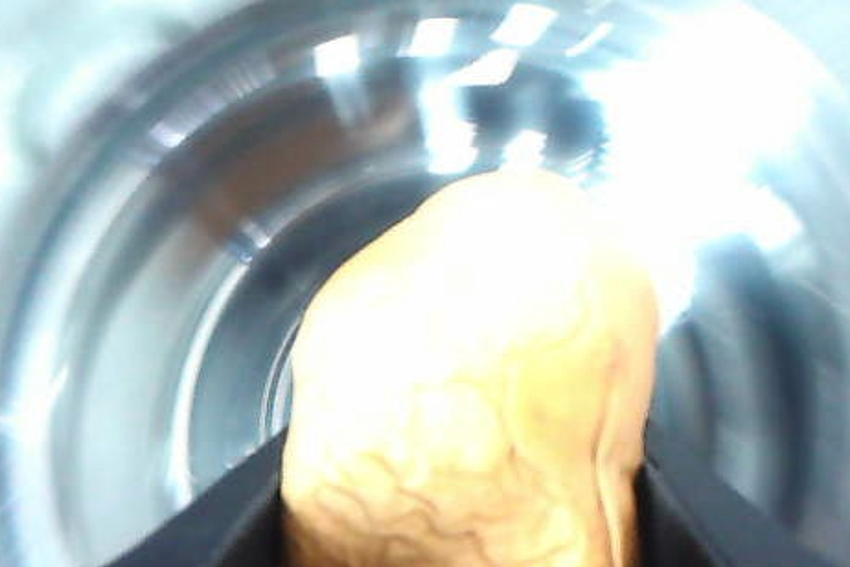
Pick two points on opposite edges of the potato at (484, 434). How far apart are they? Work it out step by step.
Real size ≈ 4.1 cm
Opposite edges: (291, 426), (640, 441)
Apparent size = √((640 − 291)² + (441 − 426)²) = 349 px
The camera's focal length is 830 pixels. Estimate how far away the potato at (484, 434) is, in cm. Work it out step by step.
Depth = focal length × real size ÷ apparent size = 830 × 4.1 ÷ 349 = 9.8 cm
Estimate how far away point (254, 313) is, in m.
0.305
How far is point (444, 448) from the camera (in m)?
0.089
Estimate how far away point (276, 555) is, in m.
0.101
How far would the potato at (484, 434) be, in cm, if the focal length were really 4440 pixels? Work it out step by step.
Depth = focal length × real size ÷ apparent size = 4440 × 4.1 ÷ 349 = 52.2 cm
